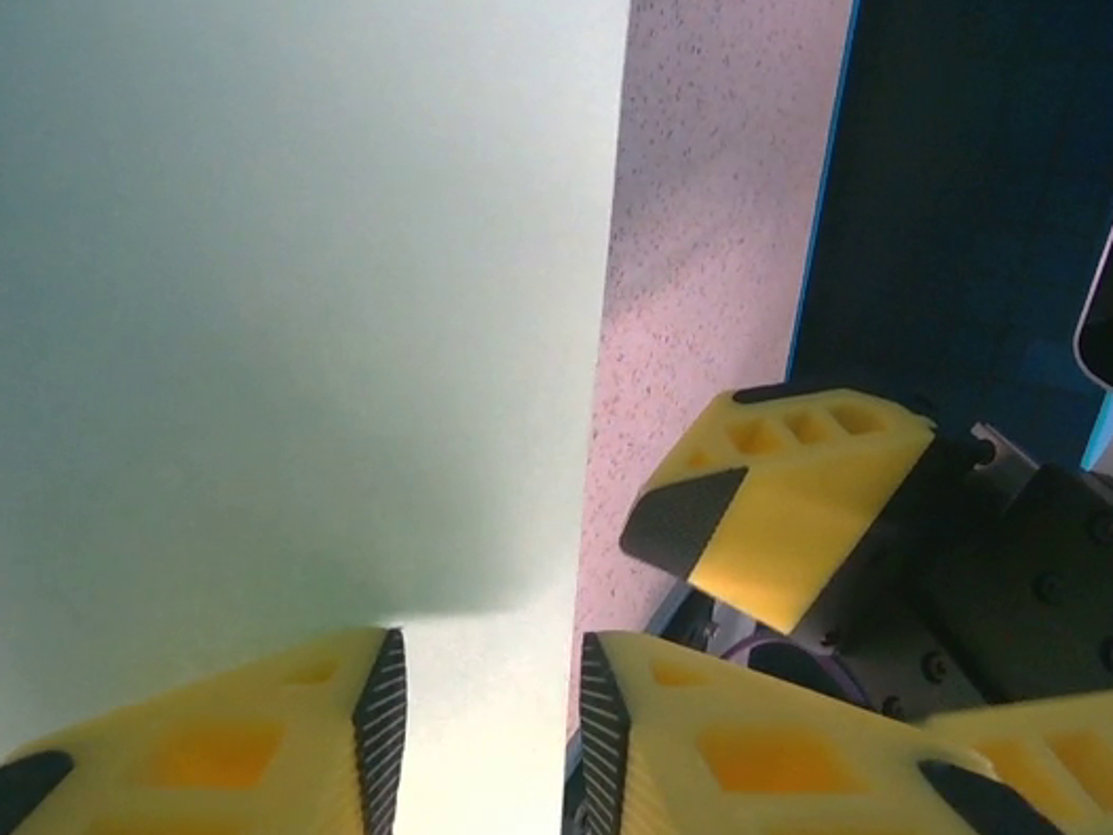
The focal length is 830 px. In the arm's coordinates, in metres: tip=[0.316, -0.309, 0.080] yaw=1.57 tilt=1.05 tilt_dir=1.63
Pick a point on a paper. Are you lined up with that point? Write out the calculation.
Paper: pixel (231, 231)
Spot straight below the gripper: (336, 600)
Gap right in the picture ≈ -0.002 m
Gap up in the picture ≈ 0.047 m
Picture right, in the arm's axes = (cos(yaw), sin(yaw)) = (cos(1.57), sin(1.57)) = (0.001, 1.000)
Picture up, in the arm's axes = (-sin(yaw), cos(yaw)) = (-1.000, 0.001)
Move = gap right * picture right + gap up * picture up = -0.002 * (0.001, 1.000) + 0.047 * (-1.000, 0.001) = (-0.047, -0.002) m
New position = tip + move = (0.316, -0.309) + (-0.047, -0.002) = (0.269, -0.311) m
Length of the move = sqrt((-0.047)^2 + (-0.002)^2) = 0.047 m
Lined up (within 0.02 m)? 0.047 >= 0.02, so no
